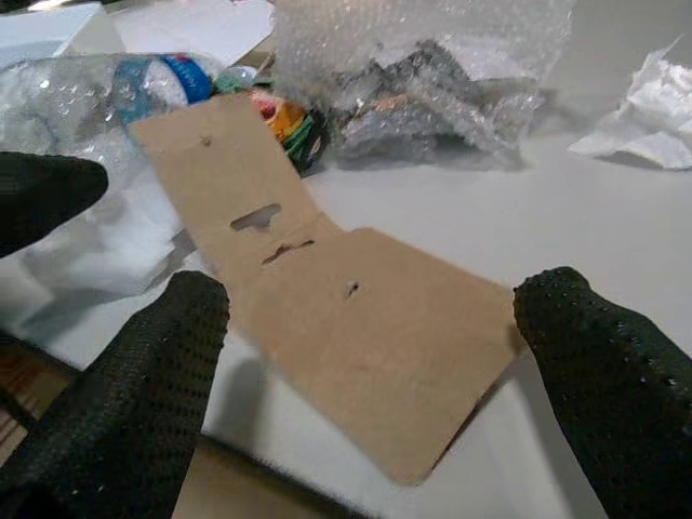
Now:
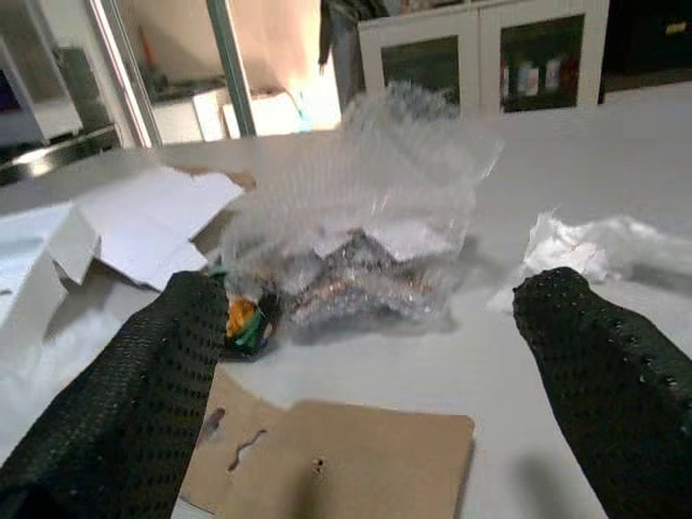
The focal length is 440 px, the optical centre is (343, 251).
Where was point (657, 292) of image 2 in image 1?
out of view
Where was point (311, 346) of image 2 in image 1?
[358, 171]
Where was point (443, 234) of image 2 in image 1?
[527, 59]
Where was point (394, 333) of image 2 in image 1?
[454, 164]
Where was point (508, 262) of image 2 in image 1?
[595, 113]
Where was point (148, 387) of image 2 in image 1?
on the gripper
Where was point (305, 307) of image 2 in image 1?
[358, 120]
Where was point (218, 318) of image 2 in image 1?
on the gripper
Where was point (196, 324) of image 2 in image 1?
on the gripper
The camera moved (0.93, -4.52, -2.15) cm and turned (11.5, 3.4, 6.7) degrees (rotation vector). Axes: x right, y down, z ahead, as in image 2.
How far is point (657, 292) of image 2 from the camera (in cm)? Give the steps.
Same point in image 1: out of view, so can't triangulate
Depth: about 21.5 cm
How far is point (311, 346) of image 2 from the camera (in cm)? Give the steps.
Same point in image 1: (358, 171)
Lens distortion: small
Corrected for the turn = (358, 171) rotated by (-11.5, -3.4, -6.7) degrees = (328, 260)
Parallax in y = 260 - 346 = -86 px
Pixels from centre = 260 - 251 = 9 px
Depth = (focal length * move down - pixels from centre * move ahead) / parallax = (440 * (-4.52) - 9 * (-2.15)) / (-86) = (-1988.8 - (-19.35)) / (-86) = -1969.45 / (-86) = 22.9 cm
